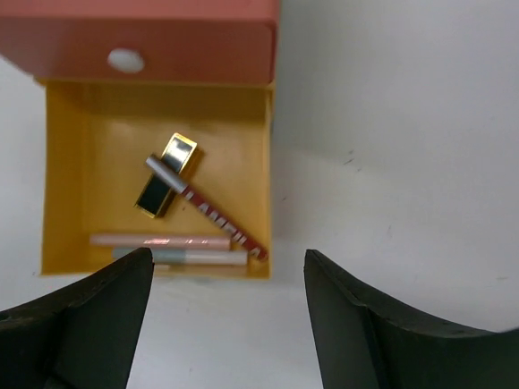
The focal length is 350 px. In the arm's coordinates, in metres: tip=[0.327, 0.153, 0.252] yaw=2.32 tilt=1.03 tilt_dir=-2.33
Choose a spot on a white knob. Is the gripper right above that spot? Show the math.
White knob: at (123, 60)
Going straight down, the gripper lands at: (254, 262)
Error right in the image ≈ -0.073 m
Error up in the image ≈ 0.123 m
Image right, in the arm's axes = (cos(yaw), sin(yaw)) = (cos(2.32), sin(2.32)) = (-0.681, 0.732)
Image up, in the arm's axes = (-sin(yaw), cos(yaw)) = (-0.732, -0.681)
Move = error right × image right + error up × image up = -0.073 × (-0.681, 0.732) + 0.123 × (-0.732, -0.681) = (-0.040, -0.137) m
Target = tip + move = (0.327, 0.153) + (-0.040, -0.137) = (0.287, 0.016) m
Distance to move = √((-0.040)² + (-0.137)²) = 0.143 m
Lined up (within 0.02 m)? 0.143 ≥ 0.02, so no
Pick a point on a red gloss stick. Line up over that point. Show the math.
Red gloss stick: at (239, 236)
Going straight down, the gripper lands at: (254, 262)
Error right in the image ≈ -0.011 m
Error up in the image ≈ 0.022 m
Image right, in the arm's axes = (cos(yaw), sin(yaw)) = (cos(2.32), sin(2.32)) = (-0.681, 0.732)
Image up, in the arm's axes = (-sin(yaw), cos(yaw)) = (-0.732, -0.681)
Move = error right × image right + error up × image up = -0.011 × (-0.681, 0.732) + 0.022 × (-0.732, -0.681) = (-0.009, -0.023) m
Target = tip + move = (0.327, 0.153) + (-0.009, -0.023) = (0.318, 0.130) m
Distance to move = √((-0.009)² + (-0.023)²) = 0.025 m
Already lined up (within 0.02 m)? 0.025 ≥ 0.02, so no
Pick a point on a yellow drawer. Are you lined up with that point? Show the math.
Yellow drawer: at (106, 127)
Going straight down, the gripper lands at: (254, 262)
Error right in the image ≈ -0.141 m
Error up in the image ≈ 0.127 m
Image right, in the arm's axes = (cos(yaw), sin(yaw)) = (cos(2.32), sin(2.32)) = (-0.681, 0.732)
Image up, in the arm's axes = (-sin(yaw), cos(yaw)) = (-0.732, -0.681)
Move = error right × image right + error up × image up = -0.141 × (-0.681, 0.732) + 0.127 × (-0.732, -0.681) = (0.003, -0.190) m
Target = tip + move = (0.327, 0.153) + (0.003, -0.190) = (0.330, -0.037) m
Distance to move = √(0.003² + (-0.190)²) = 0.190 m
Lined up (within 0.02 m)? 0.190 ≥ 0.02, so no
